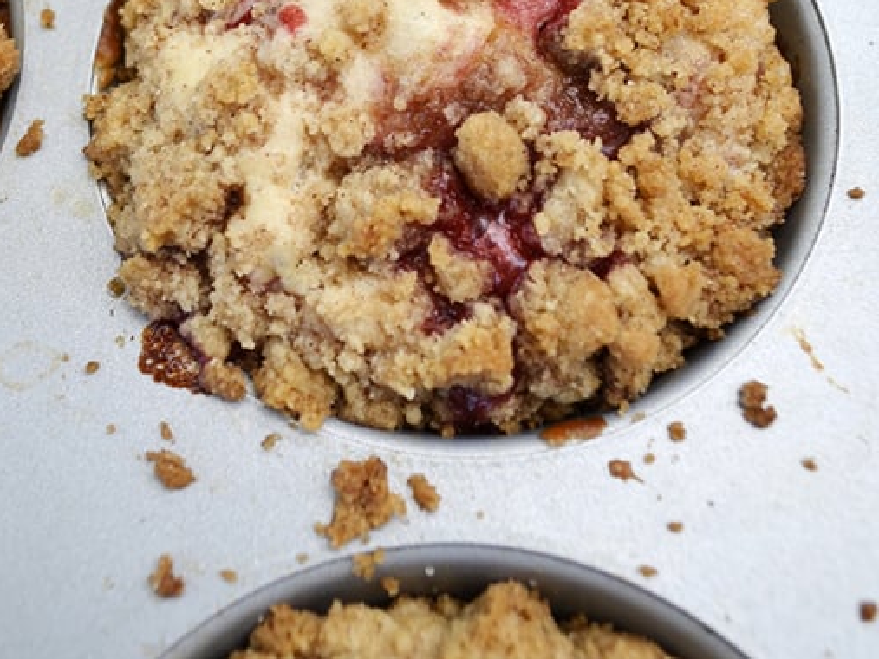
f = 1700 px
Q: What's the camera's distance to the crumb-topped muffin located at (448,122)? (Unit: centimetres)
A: 16.1
